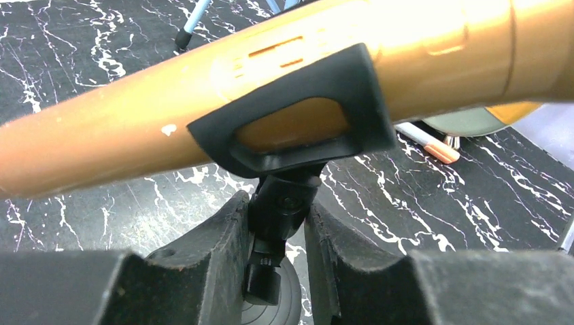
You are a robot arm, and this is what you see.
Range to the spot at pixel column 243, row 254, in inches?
Approx. 4.4 in
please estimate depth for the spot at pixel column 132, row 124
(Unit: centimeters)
Approx. 8.4 cm
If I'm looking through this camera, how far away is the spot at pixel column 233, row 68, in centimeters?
Approx. 7.6 cm
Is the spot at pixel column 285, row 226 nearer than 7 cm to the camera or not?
Nope
